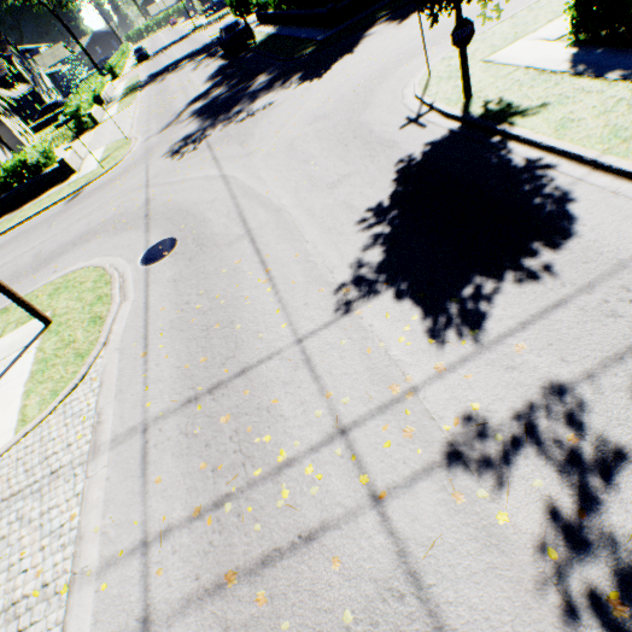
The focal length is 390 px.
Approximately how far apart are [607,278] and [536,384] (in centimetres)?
175

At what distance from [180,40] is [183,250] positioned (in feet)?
219

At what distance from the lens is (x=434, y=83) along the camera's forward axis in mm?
10430

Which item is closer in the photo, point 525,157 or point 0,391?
point 525,157

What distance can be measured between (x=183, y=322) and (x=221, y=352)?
5.02 feet

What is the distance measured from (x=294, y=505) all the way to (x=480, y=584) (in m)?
1.96

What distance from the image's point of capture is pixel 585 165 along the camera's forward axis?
6.02 meters

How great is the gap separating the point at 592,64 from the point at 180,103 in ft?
74.2

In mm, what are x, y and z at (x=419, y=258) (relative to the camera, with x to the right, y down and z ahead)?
(1659, -901, 6102)

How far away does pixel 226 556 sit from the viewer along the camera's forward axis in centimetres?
412

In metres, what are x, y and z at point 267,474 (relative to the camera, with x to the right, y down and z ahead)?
(-0.57, 1.90, 4.59)

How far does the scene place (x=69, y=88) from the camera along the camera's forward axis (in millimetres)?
68258

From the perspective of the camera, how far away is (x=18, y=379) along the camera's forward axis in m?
8.53

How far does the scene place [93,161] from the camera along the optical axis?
21.9 m

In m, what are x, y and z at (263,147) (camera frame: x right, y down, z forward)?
(-1.64, -5.35, 12.67)

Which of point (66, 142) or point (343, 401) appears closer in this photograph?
point (343, 401)

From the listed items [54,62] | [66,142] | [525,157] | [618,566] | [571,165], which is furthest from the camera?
[54,62]

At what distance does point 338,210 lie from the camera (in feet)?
26.7

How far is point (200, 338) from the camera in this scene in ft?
23.0

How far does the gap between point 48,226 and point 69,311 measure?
910 cm

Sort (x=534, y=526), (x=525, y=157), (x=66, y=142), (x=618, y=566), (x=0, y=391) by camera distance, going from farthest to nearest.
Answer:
1. (x=66, y=142)
2. (x=0, y=391)
3. (x=525, y=157)
4. (x=534, y=526)
5. (x=618, y=566)

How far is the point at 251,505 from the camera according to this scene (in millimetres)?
4395

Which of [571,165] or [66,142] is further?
[66,142]
